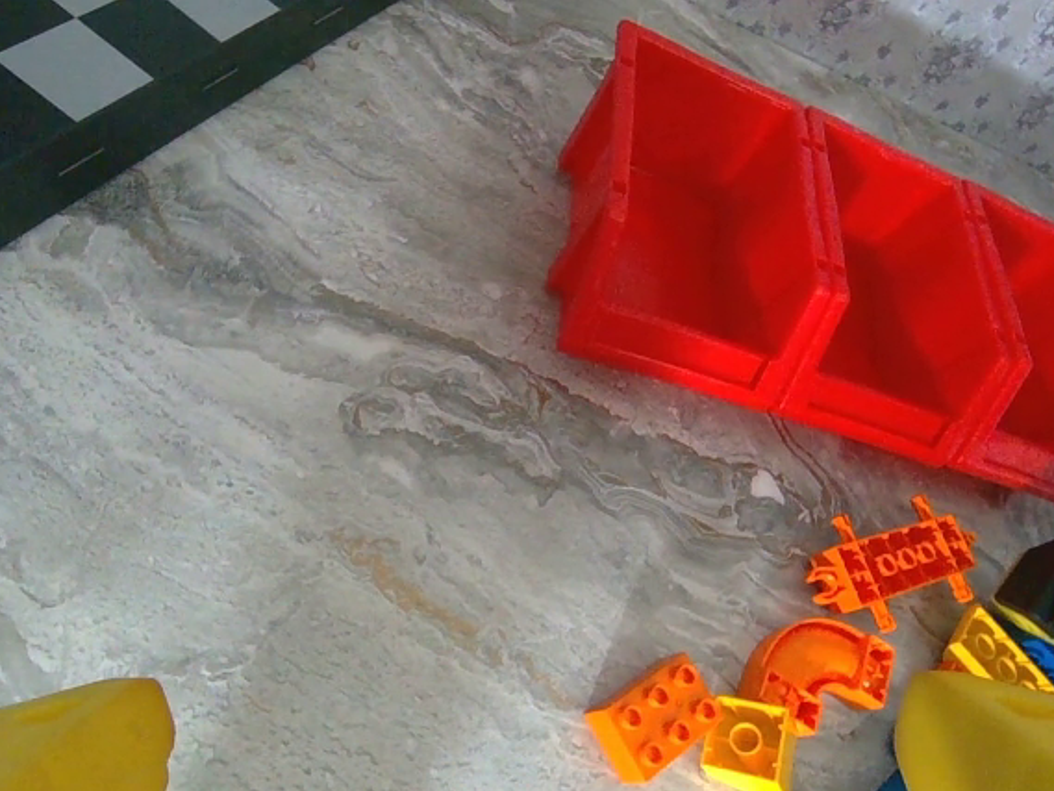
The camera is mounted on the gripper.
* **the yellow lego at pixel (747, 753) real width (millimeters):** 35
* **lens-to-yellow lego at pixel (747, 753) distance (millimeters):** 300
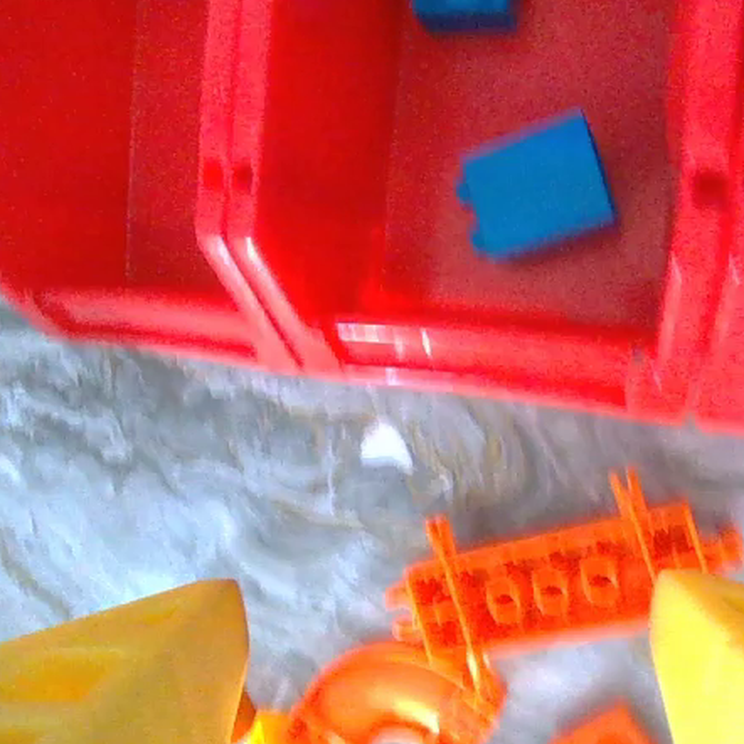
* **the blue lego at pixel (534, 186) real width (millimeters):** 38
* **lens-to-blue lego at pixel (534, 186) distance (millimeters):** 190
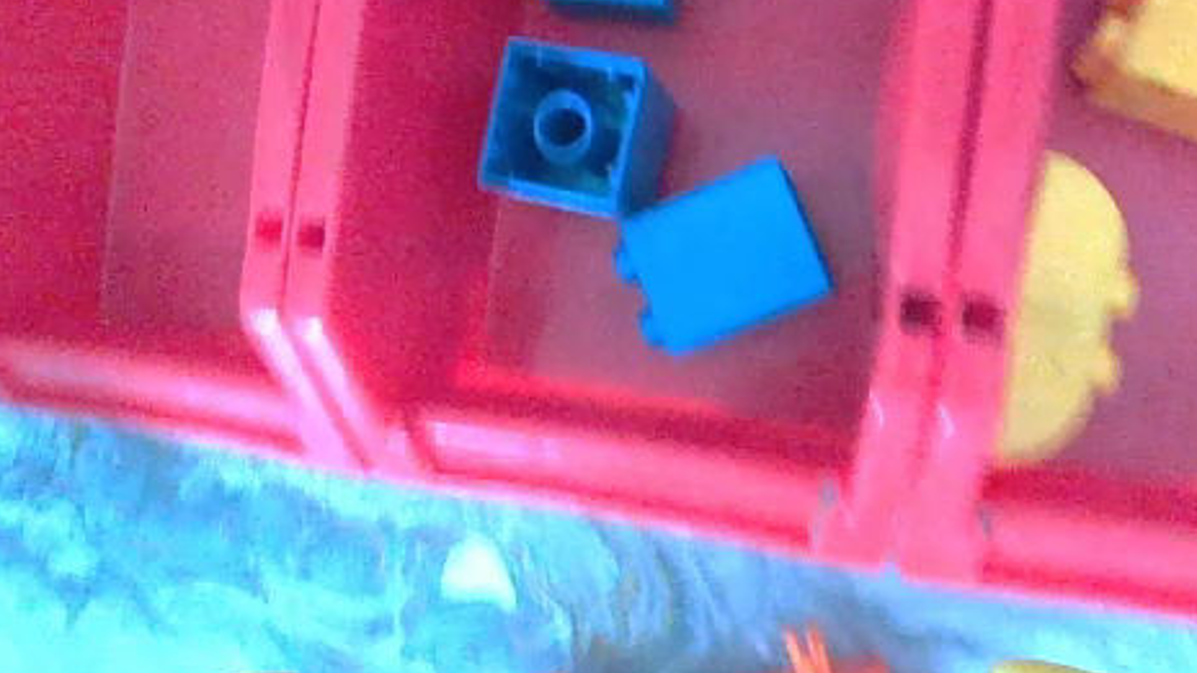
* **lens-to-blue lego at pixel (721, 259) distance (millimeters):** 219
